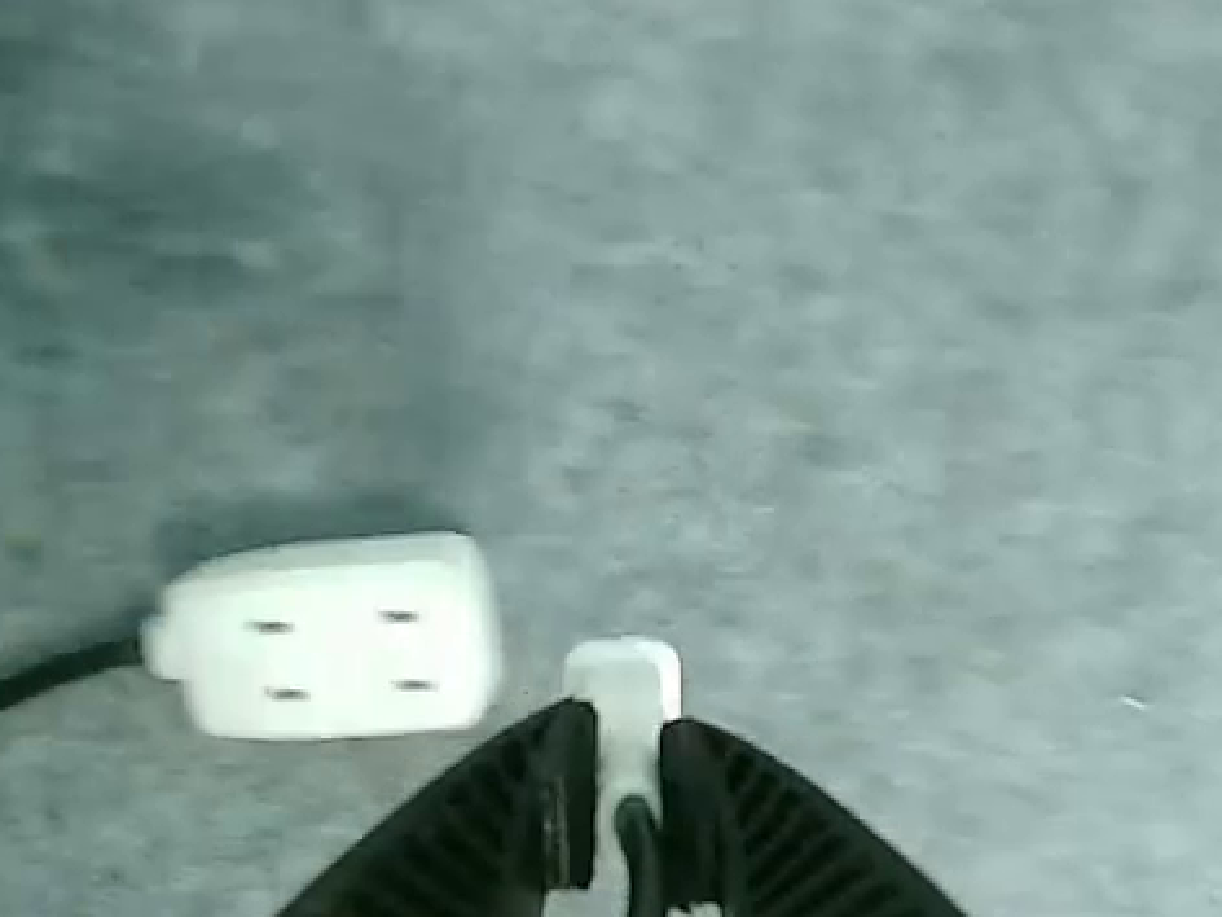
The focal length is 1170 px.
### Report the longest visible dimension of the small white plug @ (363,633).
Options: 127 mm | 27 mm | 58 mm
58 mm

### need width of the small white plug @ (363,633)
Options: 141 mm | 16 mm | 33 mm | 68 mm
33 mm

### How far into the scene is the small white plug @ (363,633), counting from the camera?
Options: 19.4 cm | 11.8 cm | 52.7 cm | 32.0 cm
19.4 cm

